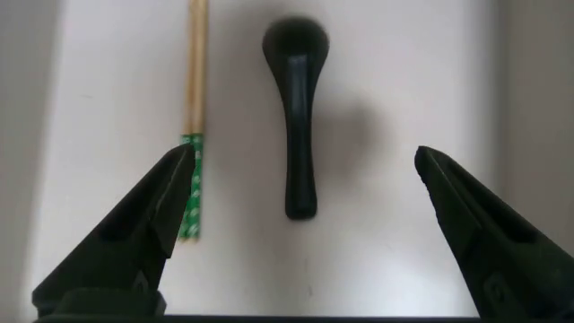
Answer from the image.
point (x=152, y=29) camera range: 0.223 m
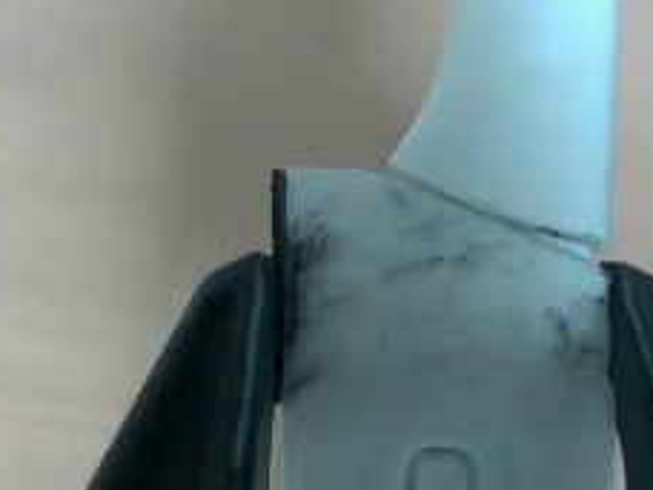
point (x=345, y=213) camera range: 0.127 m
